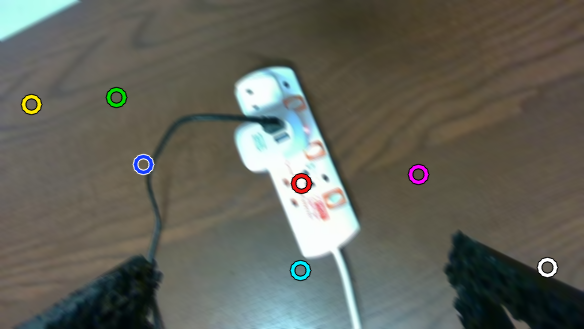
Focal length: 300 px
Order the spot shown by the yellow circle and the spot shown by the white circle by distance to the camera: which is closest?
The spot shown by the white circle.
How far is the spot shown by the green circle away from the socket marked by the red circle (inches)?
10.6 inches.
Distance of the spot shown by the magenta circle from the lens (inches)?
12.5 inches.
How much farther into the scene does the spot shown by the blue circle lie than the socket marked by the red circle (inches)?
2.3 inches.
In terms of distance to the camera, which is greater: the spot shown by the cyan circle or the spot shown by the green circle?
The spot shown by the green circle.
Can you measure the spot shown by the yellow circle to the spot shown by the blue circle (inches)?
7.5 inches.
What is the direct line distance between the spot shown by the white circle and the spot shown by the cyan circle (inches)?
9.8 inches.
